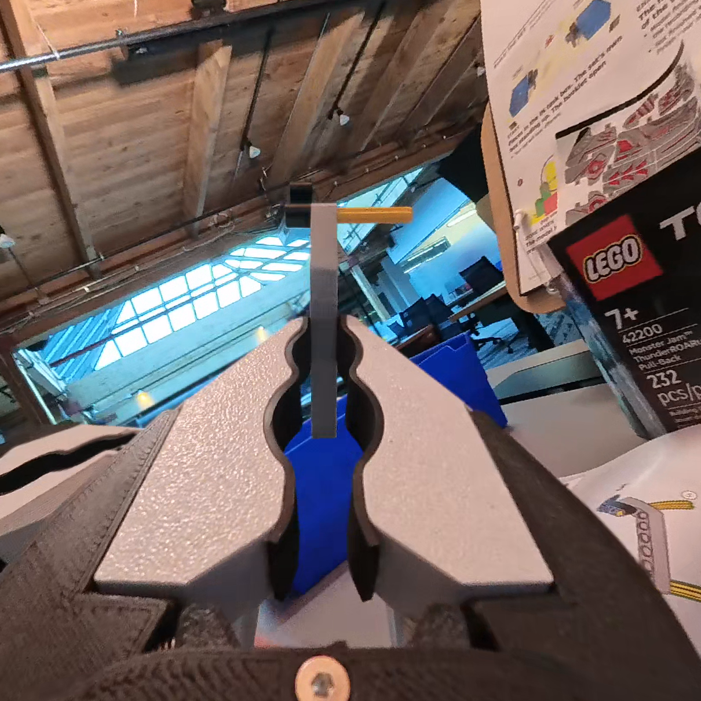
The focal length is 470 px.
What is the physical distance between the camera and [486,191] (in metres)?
2.05

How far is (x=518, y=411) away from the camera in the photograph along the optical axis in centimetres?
51.0

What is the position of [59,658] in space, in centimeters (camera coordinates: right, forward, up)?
(-3.5, 5.2, -3.7)

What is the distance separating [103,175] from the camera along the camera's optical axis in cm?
404.3

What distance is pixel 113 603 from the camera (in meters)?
0.06

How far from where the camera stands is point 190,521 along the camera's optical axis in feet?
0.23

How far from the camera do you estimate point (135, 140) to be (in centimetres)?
393.4

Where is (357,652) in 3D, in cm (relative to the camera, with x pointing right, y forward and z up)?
(0.0, 5.2, -3.4)

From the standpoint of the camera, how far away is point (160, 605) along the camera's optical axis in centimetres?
5.8

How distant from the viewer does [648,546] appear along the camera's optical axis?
0.526 ft

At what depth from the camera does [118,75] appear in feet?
10.73
